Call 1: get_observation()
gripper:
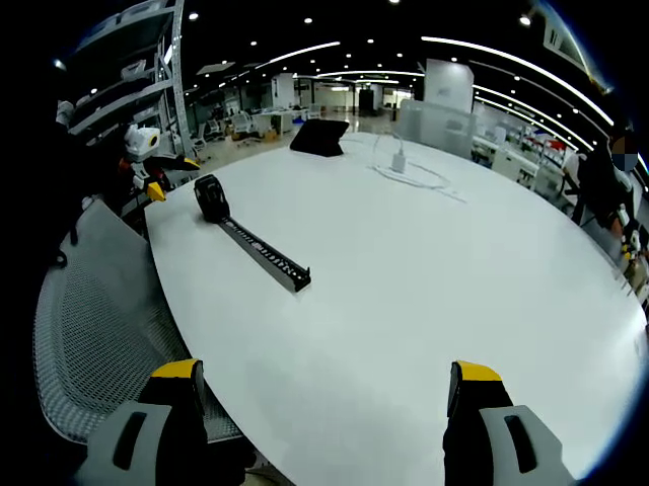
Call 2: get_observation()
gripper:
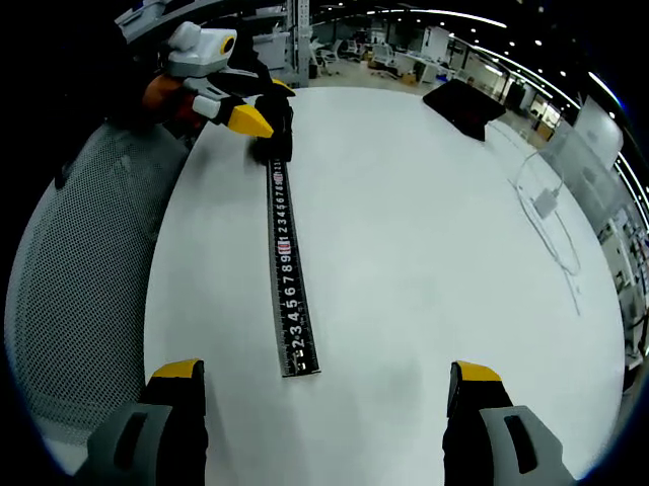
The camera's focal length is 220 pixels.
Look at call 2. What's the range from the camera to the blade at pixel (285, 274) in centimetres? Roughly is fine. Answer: Depth: 16 cm.
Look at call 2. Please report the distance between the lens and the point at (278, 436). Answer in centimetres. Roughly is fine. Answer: Approximately 11 cm.
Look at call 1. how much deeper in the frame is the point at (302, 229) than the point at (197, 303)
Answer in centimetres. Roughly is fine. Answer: 11 cm, approximately.
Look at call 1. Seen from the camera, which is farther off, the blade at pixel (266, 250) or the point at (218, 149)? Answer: The point at (218, 149) is more distant.
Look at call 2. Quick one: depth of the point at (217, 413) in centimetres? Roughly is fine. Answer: It's 12 cm away.
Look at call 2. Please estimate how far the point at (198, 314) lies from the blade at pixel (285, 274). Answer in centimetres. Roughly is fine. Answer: Somewhere around 9 cm.
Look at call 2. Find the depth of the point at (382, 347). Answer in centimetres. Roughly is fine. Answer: Roughly 15 cm.
